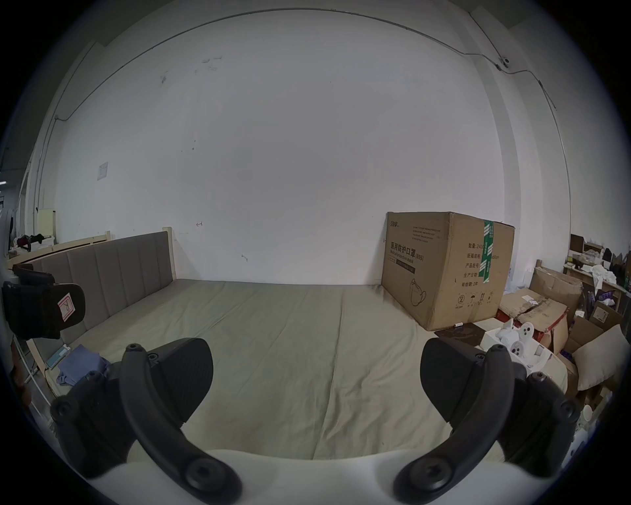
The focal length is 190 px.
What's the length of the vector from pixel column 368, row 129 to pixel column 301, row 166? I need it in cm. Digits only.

51.7

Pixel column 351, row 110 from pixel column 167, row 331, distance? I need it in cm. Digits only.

156.7

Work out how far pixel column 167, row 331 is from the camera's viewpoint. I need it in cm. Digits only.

53.8

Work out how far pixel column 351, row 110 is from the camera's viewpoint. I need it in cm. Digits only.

99.8

